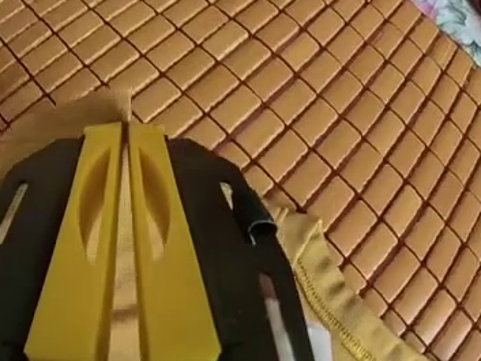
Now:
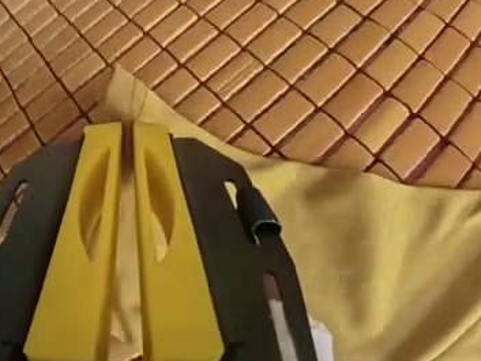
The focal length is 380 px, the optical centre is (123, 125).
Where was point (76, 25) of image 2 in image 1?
out of view
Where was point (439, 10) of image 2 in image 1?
[105, 11]
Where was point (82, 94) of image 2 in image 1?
out of view
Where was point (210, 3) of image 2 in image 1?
out of view
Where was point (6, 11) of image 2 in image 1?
out of view
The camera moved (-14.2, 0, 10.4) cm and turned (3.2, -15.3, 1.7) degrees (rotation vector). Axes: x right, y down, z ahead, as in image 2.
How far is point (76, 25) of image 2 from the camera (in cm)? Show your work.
Match in image 1: out of view, so can't triangulate
Depth by eye ≈ 29.7 cm
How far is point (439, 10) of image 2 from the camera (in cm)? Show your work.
Match in image 1: (105, 11)
Lens distortion: too large to triangulate
Depth by eye ≈ 19.0 cm
